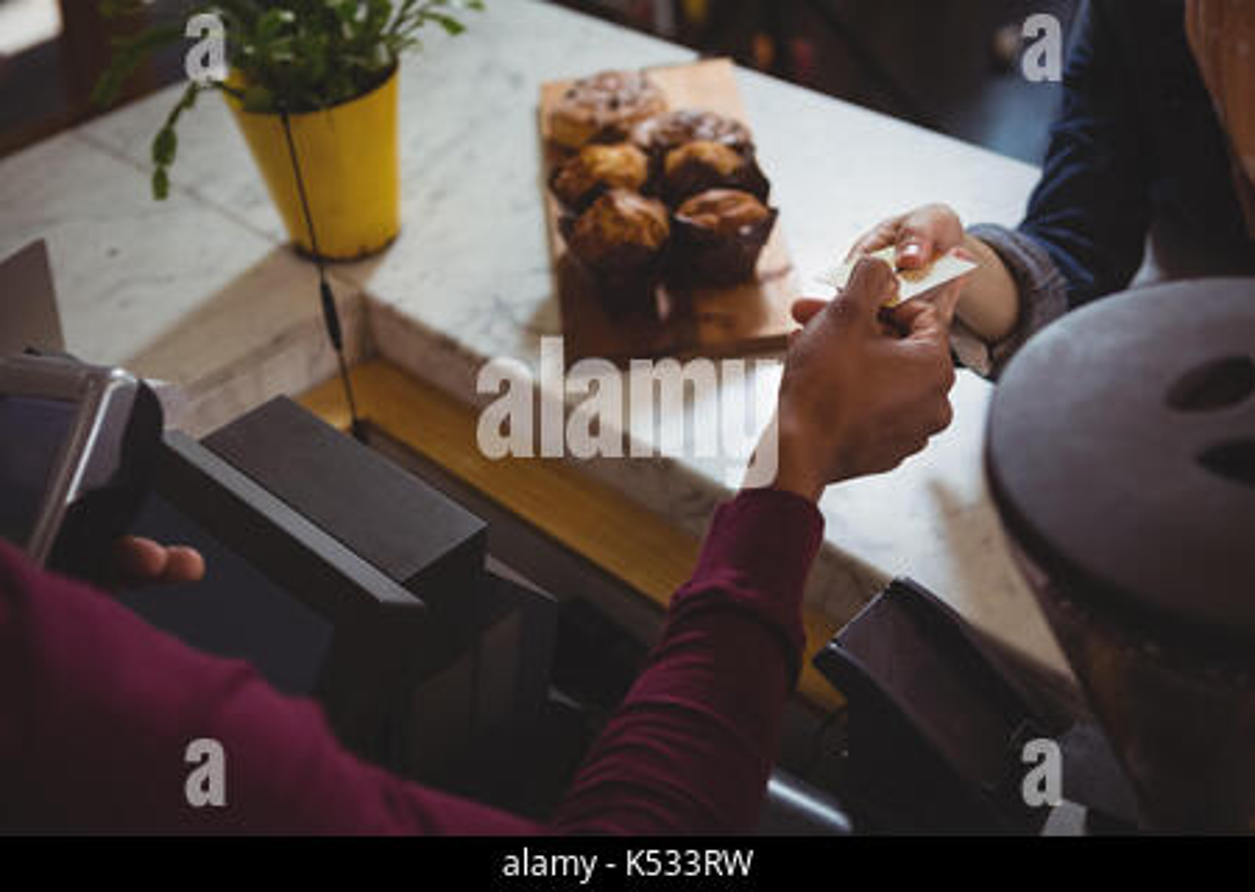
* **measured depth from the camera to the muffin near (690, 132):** 121.7 cm
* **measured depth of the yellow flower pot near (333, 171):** 118.2 cm
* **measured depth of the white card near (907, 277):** 95.7 cm
